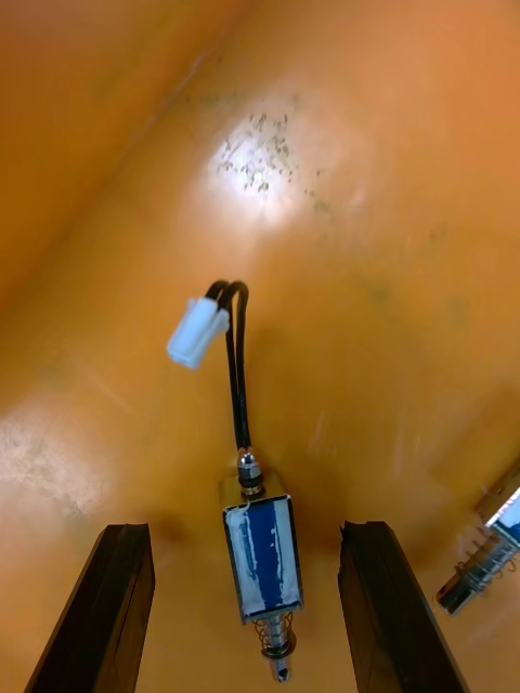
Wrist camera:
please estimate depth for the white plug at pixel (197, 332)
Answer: 5.5 centimetres.
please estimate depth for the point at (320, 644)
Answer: 11.5 centimetres.
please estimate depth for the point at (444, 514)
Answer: 10.7 centimetres.
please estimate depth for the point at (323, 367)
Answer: 10.5 centimetres.
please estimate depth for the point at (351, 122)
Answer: 9.7 centimetres.
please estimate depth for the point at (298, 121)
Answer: 9.8 centimetres.
